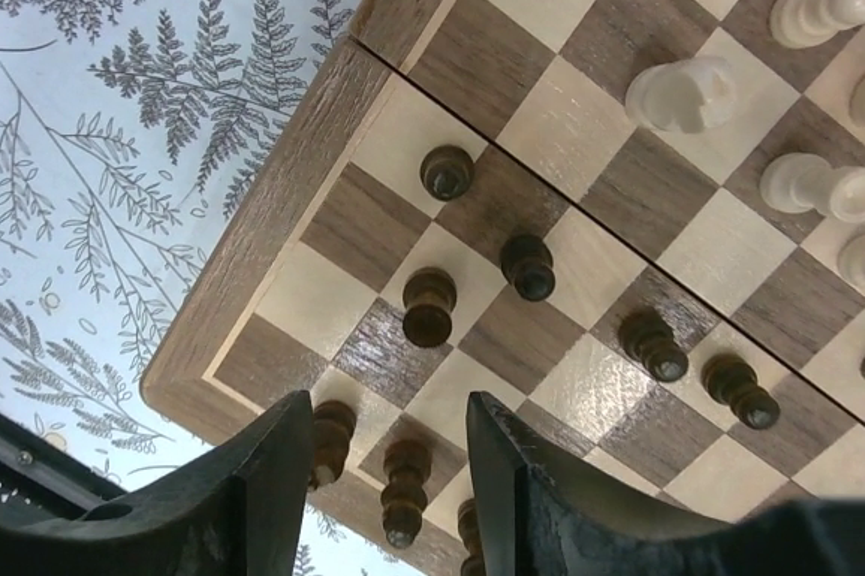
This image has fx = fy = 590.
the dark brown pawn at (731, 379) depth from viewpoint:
178 millimetres
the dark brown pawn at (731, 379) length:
27 millimetres
